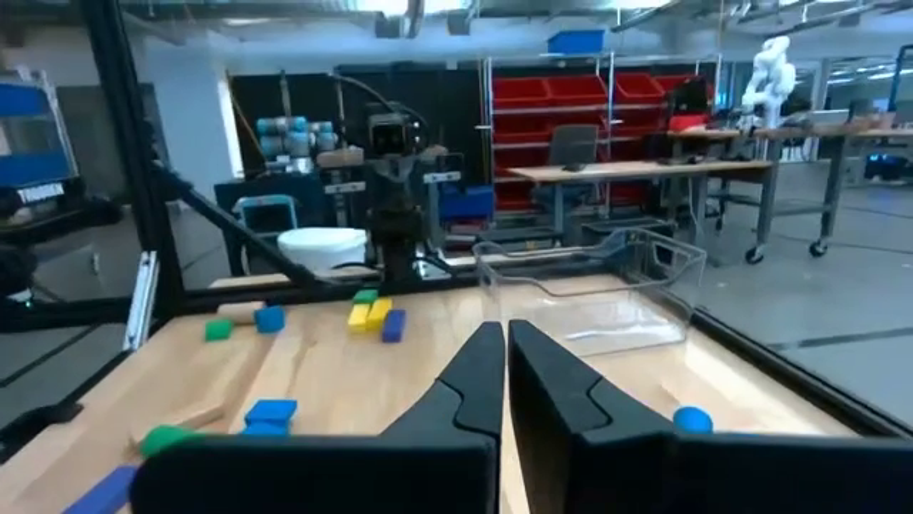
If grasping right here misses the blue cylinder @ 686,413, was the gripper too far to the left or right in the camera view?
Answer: left
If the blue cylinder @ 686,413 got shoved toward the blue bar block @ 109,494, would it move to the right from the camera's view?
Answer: no
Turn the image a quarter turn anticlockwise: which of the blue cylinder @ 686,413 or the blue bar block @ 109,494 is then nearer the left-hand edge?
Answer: the blue cylinder
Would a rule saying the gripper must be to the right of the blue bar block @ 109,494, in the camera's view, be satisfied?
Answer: yes
